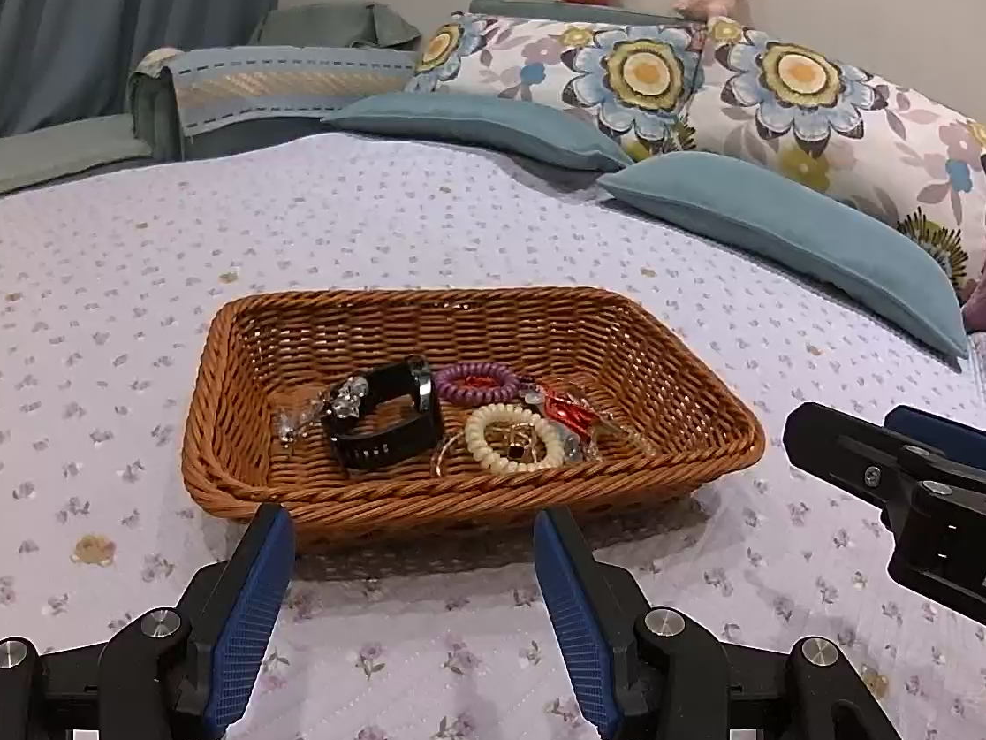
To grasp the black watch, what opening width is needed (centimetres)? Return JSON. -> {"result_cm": 5.8}
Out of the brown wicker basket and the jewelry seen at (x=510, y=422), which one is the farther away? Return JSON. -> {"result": "brown wicker basket"}
